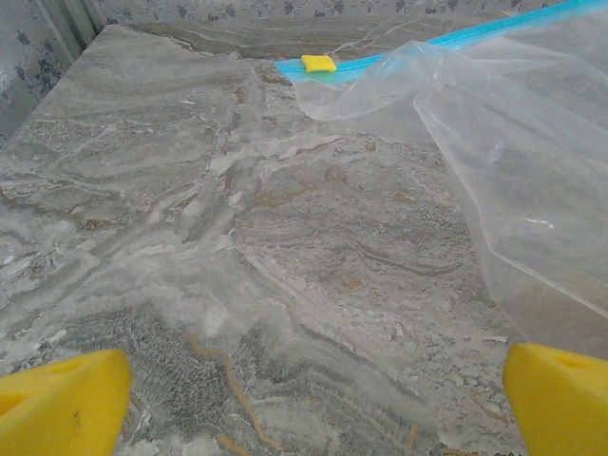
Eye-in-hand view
What's the straight distance from the spot at <282, 351> over to the zipper at pixel <446, 40>, in cm?
=> around 29.0 cm
How far away from the viewer does the bag at pixel <518, 161> sit, in cm?
=> around 22.4 cm
Can you tell how far the spot at <282, 351> is from the camera, in cm?
=> around 16.0 cm
